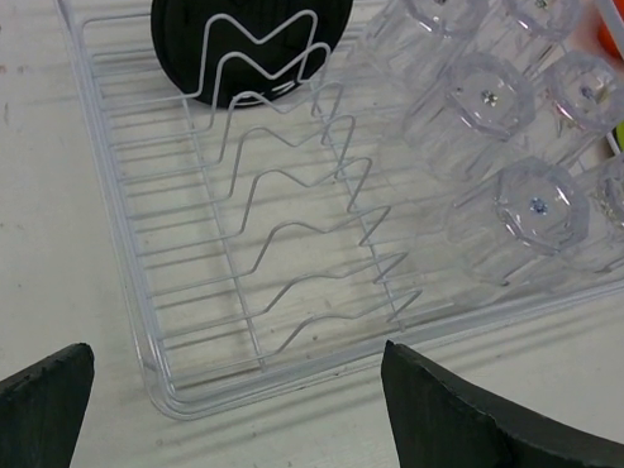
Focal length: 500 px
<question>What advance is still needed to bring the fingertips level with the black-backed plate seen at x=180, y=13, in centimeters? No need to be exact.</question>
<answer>27 centimeters</answer>
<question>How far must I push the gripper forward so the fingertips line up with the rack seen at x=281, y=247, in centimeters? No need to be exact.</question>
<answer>21 centimeters</answer>
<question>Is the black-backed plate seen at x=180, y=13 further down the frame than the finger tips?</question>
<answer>no</answer>
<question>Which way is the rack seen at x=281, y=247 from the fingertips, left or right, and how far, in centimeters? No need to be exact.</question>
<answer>3 centimeters right</answer>
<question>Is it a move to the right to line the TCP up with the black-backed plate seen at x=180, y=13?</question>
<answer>no</answer>
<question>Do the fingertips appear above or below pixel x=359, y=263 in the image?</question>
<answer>below</answer>
